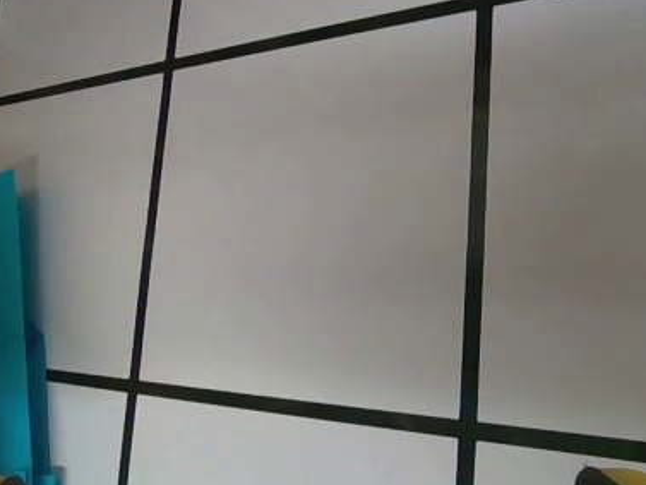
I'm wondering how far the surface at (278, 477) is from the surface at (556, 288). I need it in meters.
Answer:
~0.081 meters
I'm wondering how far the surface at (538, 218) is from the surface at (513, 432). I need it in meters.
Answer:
~0.046 meters
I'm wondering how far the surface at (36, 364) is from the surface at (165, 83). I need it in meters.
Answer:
~0.101 meters
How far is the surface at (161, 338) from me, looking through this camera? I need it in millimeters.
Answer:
~194 millimeters
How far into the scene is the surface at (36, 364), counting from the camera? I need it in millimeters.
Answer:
~216 millimeters
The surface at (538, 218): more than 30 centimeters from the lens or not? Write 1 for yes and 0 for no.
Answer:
0
